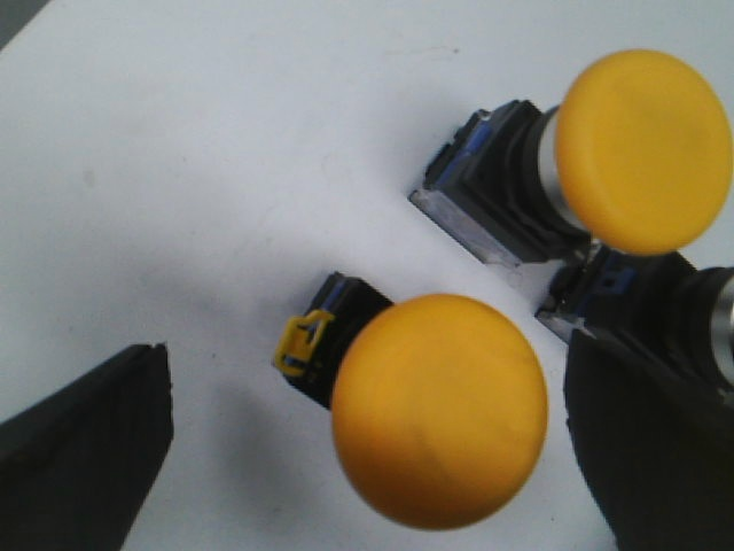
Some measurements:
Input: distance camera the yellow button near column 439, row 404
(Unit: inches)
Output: 4 in
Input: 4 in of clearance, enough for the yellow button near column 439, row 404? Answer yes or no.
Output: yes
